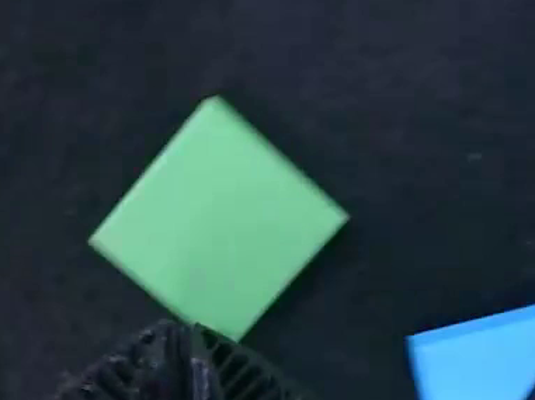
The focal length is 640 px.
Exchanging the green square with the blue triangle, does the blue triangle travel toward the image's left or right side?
left

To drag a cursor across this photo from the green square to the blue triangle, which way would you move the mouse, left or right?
right

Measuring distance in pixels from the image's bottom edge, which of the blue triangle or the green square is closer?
the blue triangle

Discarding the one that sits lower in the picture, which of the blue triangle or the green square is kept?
the green square

